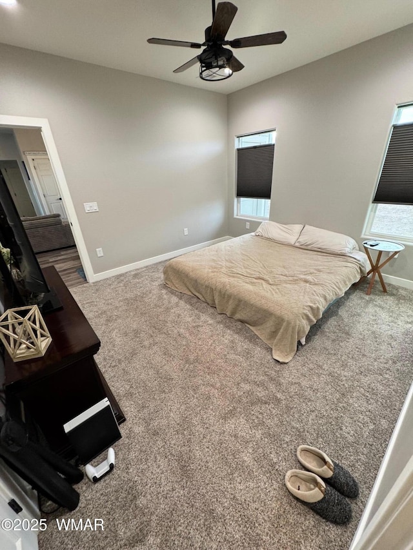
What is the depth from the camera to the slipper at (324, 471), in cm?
108.3
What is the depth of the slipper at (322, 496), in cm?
100.0
